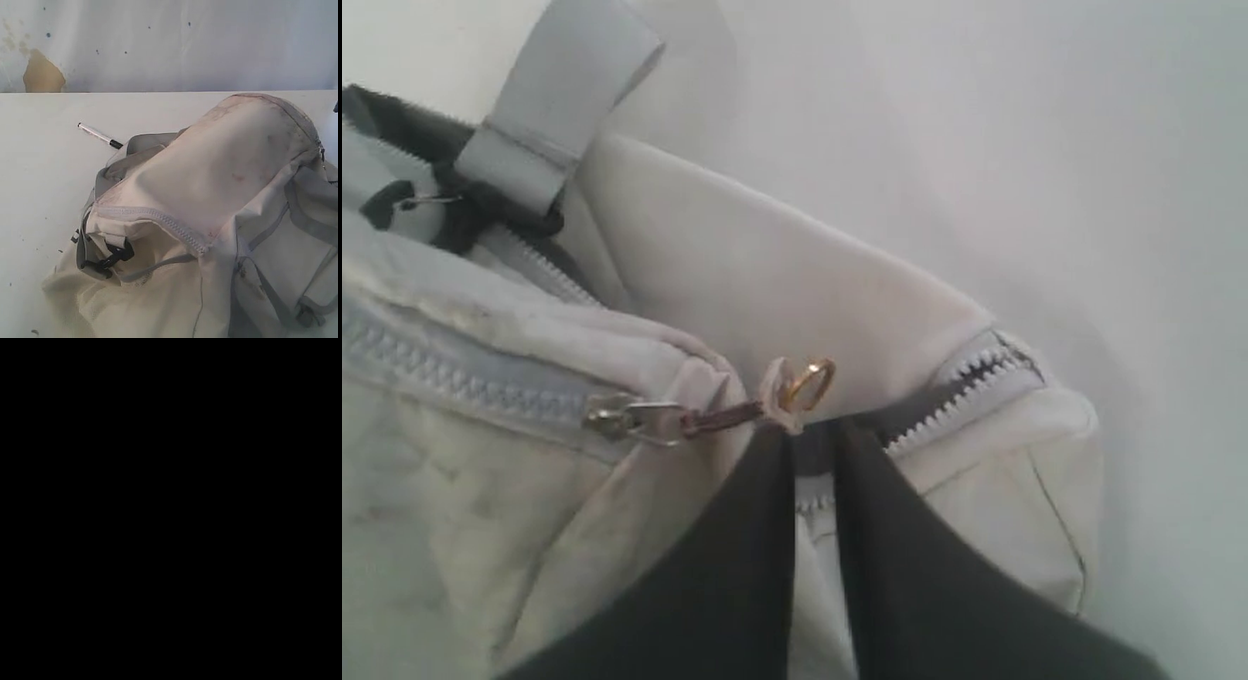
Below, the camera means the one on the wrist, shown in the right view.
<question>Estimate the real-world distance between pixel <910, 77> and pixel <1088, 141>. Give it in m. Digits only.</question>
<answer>0.064</answer>
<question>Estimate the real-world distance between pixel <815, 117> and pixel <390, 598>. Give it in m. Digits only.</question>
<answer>0.194</answer>
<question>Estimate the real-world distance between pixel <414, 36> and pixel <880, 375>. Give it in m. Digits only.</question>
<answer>0.296</answer>
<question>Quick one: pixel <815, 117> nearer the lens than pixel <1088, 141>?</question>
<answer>no</answer>
